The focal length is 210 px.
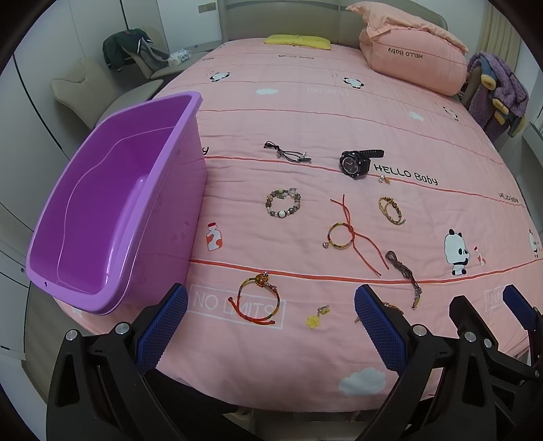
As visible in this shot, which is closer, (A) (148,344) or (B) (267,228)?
(A) (148,344)

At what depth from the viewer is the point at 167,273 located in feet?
0.81

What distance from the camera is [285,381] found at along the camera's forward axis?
239 millimetres

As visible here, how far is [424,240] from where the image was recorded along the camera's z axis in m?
0.34

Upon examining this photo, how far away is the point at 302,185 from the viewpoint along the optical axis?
1.336ft

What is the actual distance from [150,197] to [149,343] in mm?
150

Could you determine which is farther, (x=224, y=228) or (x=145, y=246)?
(x=224, y=228)

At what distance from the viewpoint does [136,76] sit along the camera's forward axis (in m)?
1.11

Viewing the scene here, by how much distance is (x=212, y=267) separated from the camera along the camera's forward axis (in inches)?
12.87

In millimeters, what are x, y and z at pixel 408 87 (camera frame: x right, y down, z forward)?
(737, -761, 753)

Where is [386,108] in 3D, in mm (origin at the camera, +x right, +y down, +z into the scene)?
(418, -437, 590)

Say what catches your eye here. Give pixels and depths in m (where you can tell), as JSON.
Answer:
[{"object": "small yellow flower charm", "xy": [314, 321], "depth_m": 0.280}, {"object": "purple bin", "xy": [102, 204], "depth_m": 0.322}, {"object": "red cord bracelet", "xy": [260, 300]}]

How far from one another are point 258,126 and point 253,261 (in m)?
0.37

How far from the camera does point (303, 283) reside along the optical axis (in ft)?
1.02

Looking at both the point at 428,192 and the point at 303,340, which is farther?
the point at 428,192

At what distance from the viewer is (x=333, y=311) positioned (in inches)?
11.18

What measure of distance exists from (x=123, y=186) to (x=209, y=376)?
1.404 ft

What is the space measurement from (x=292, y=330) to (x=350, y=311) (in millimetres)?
91
